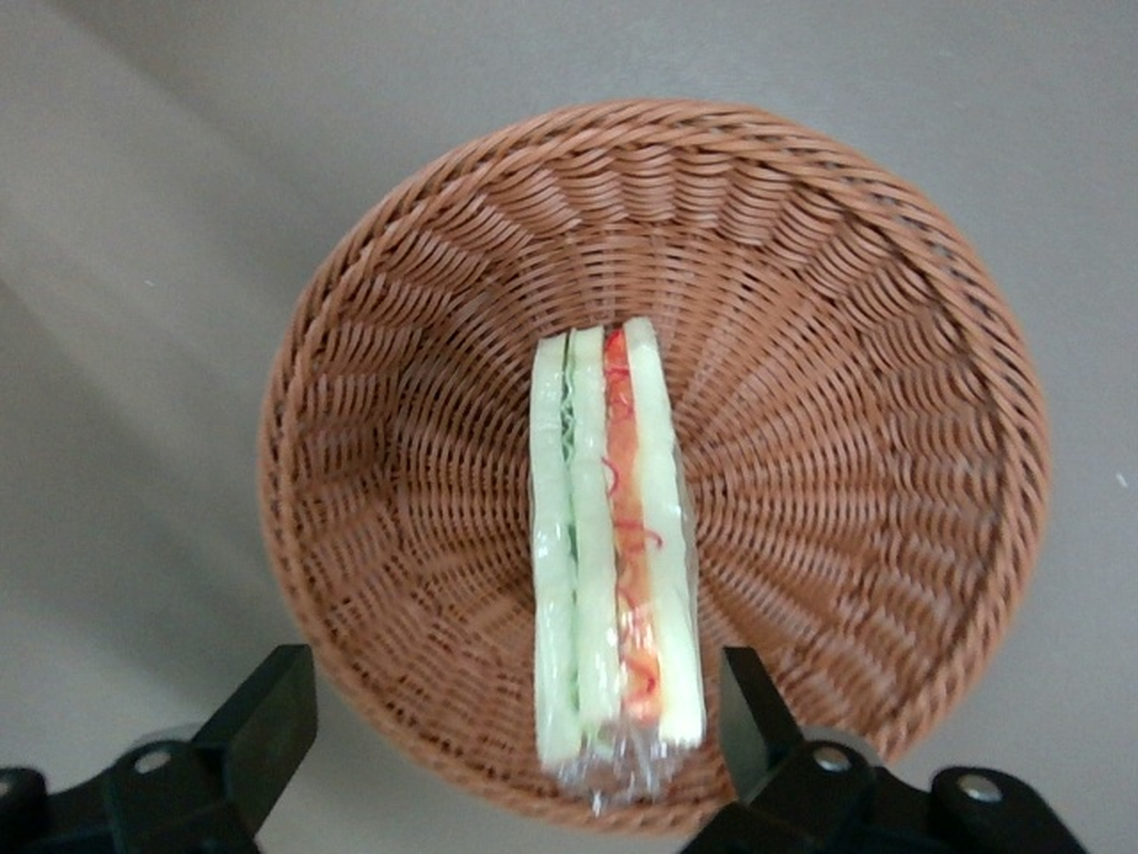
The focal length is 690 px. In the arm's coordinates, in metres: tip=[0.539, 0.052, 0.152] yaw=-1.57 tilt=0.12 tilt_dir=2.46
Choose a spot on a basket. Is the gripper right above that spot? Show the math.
Basket: at (859, 408)
Going straight down, the gripper lands at: (549, 548)
Error right in the picture: about 0.121 m
Error up in the picture: about 0.030 m
Picture right, in the arm's axes = (cos(yaw), sin(yaw)) = (cos(-1.57), sin(-1.57)) = (0.001, -1.000)
Picture up, in the arm's axes = (-sin(yaw), cos(yaw)) = (1.000, 0.001)
Move = error right * picture right + error up * picture up = 0.121 * (0.001, -1.000) + 0.030 * (1.000, 0.001) = (0.030, -0.121) m
Goal = tip + move = (0.539, 0.052) + (0.030, -0.121) = (0.569, -0.069) m
Distance to move = sqrt(0.030^2 + (-0.121)^2) = 0.125 m
Lined up (within 0.02 m)? 0.125 >= 0.02, so no
